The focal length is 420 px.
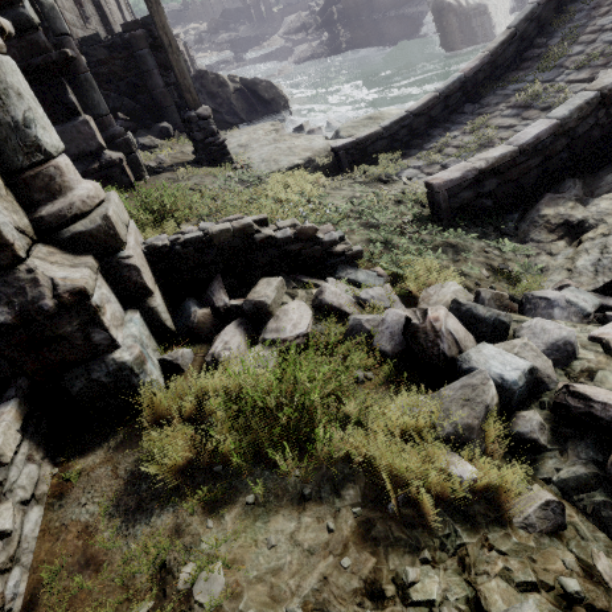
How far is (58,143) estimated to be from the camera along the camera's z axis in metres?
3.24

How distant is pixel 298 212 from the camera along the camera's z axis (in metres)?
6.11

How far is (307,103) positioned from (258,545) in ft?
64.6

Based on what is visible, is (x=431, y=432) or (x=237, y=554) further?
(x=431, y=432)

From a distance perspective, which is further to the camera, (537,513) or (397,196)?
(397,196)

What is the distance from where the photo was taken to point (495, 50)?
8.99m

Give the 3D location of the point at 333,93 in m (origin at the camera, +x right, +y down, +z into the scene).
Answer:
(1.61, -12.53, 23.98)

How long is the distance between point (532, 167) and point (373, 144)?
3.81 metres

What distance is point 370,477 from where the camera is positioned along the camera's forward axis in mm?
2494

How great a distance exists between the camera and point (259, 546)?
2.32 meters

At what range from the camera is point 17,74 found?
296 centimetres

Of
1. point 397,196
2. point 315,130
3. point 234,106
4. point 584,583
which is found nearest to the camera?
point 584,583

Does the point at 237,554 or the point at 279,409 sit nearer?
the point at 237,554

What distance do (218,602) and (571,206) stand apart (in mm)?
6057

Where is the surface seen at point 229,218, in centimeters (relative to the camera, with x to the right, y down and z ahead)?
(-76, -88, 412)

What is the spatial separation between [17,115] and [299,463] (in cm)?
309

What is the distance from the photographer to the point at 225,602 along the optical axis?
6.95 feet

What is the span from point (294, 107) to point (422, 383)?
17.6m

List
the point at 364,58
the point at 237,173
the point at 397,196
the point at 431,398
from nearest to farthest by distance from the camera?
the point at 431,398 < the point at 397,196 < the point at 237,173 < the point at 364,58

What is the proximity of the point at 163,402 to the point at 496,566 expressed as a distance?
2.20 meters

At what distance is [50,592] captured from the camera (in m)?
2.23

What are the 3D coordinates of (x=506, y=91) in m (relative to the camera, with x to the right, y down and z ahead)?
(4.26, -4.58, 8.75)

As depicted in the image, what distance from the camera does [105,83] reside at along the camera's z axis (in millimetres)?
11337
